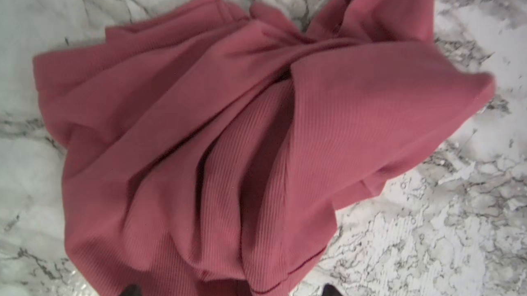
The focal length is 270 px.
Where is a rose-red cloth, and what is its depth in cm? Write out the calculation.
Location: (229, 124)
Edge pixels: (63, 196), (461, 124)
Apparent span = sqrt((461 - 63)^2 + (196 - 124)^2) = 404 px
Physical span: about 22.6 cm
Distance from the camera = focal length * physical span / apparent span = 270 * 22.6 / 404 = 15.1 cm
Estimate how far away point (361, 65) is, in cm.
14.4
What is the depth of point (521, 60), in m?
0.277
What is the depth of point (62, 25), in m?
0.178
